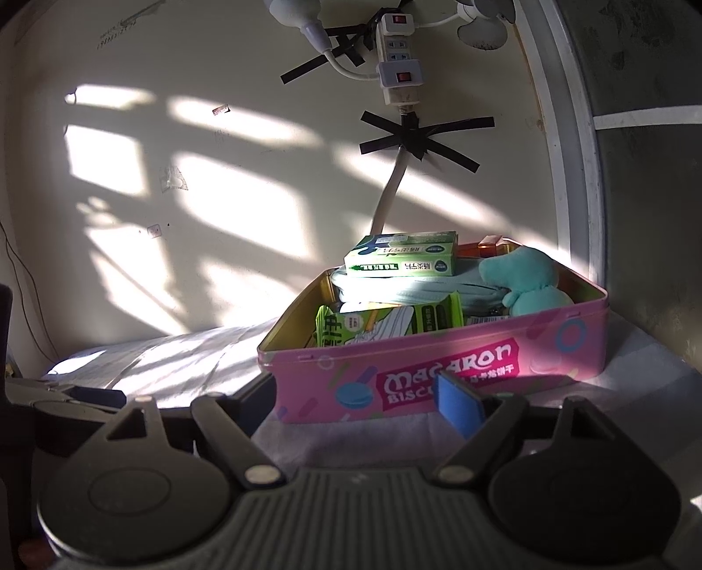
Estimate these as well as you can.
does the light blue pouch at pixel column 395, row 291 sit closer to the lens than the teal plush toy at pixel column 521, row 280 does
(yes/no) No
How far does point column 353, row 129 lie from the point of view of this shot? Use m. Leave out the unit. 0.478
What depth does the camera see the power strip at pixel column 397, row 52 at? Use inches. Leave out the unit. 15.5
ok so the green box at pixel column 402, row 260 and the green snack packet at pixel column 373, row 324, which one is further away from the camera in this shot green box
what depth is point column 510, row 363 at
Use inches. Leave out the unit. 8.8
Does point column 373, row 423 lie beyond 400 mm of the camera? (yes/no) No
